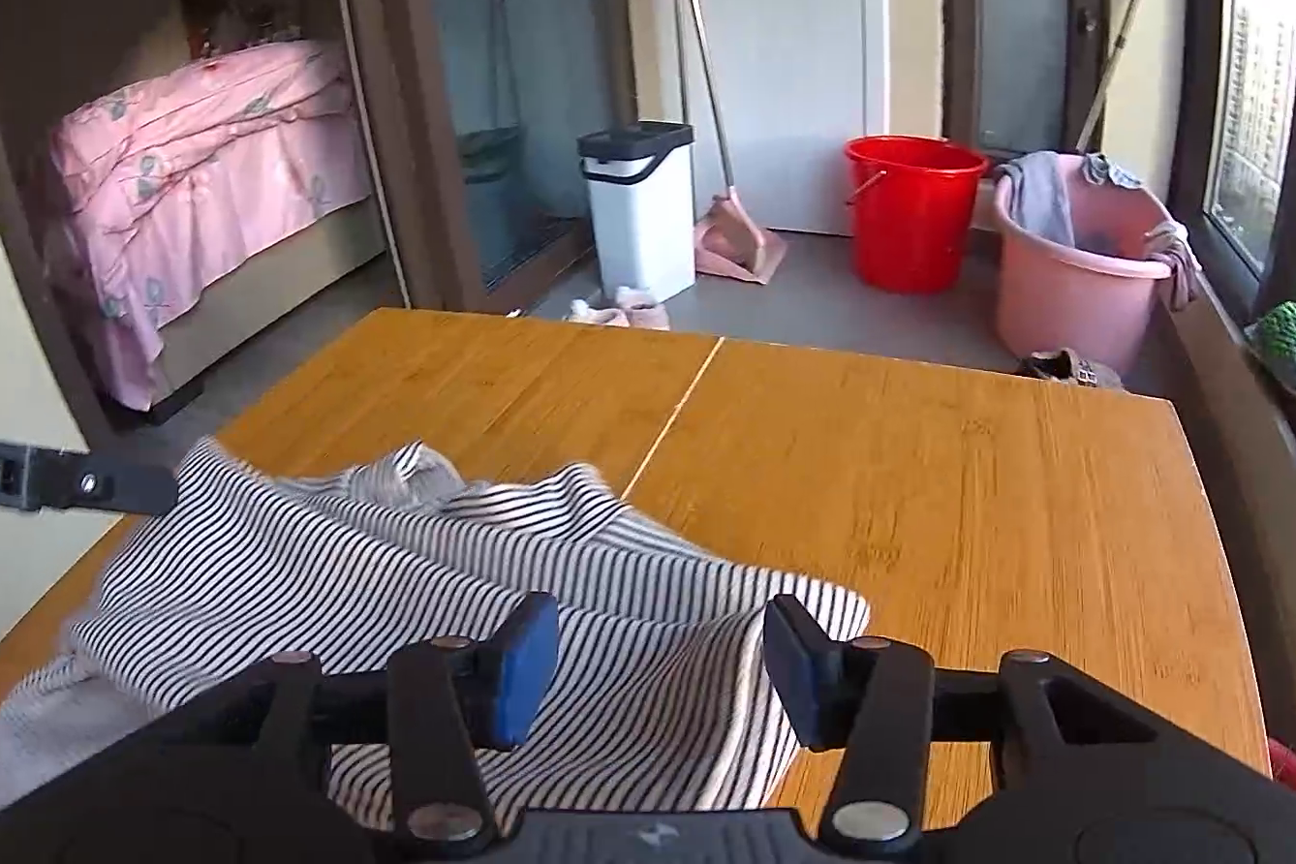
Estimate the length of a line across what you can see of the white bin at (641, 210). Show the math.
Actual span ≈ 24.2 cm
Opposite edges: (590, 213), (694, 212)
Apparent span = √((694 − 590)² + (213 − 212)²) = 104 px
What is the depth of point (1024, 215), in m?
1.390
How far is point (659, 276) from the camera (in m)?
1.629
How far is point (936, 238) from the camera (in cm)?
153.9
